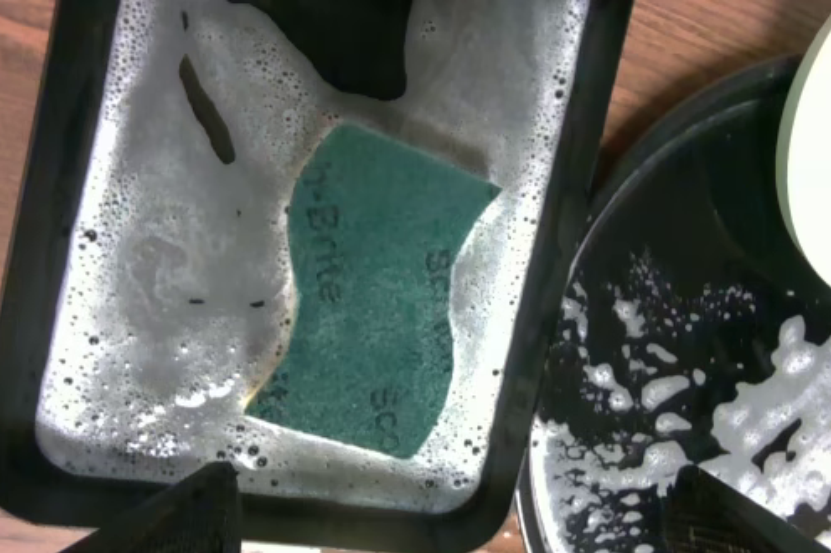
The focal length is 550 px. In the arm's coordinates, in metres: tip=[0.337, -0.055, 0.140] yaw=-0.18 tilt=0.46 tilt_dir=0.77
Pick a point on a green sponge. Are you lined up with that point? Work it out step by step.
Green sponge: pixel (376, 302)
Going straight down, the gripper lands at: (365, 366)
Offset right in the picture ~ 0.005 m
Offset up in the picture ~ 0.024 m
Picture right, in the arm's axes = (cos(yaw), sin(yaw)) = (cos(-0.18), sin(-0.18)) = (0.984, -0.179)
Picture up, in the arm's axes = (-sin(yaw), cos(yaw)) = (0.179, 0.984)
Move = offset right * picture right + offset up * picture up = 0.005 * (0.984, -0.179) + 0.024 * (0.179, 0.984) = (0.009, 0.023) m
Target = tip + move = (0.337, -0.055) + (0.009, 0.023) = (0.346, -0.032) m
Length of the move = sqrt(0.009**2 + 0.023**2) = 0.025 m
Lined up (within 0.02 m)? 0.025 >= 0.02, so no
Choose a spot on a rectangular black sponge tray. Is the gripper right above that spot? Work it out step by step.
Rectangular black sponge tray: pixel (32, 319)
Going straight down, the gripper lands at: (365, 366)
Offset right in the picture ~ -0.115 m
Offset up in the picture ~ 0.019 m
Picture right, in the arm's axes = (cos(yaw), sin(yaw)) = (cos(-0.18), sin(-0.18)) = (0.984, -0.179)
Picture up, in the arm's axes = (-sin(yaw), cos(yaw)) = (0.179, 0.984)
Move = offset right * picture right + offset up * picture up = -0.115 * (0.984, -0.179) + 0.019 * (0.179, 0.984) = (-0.110, 0.039) m
Target = tip + move = (0.337, -0.055) + (-0.110, 0.039) = (0.227, -0.016) m
Length of the move = sqrt((-0.110)**2 + 0.039**2) = 0.117 m
Lined up (within 0.02 m)? 0.117 >= 0.02, so no
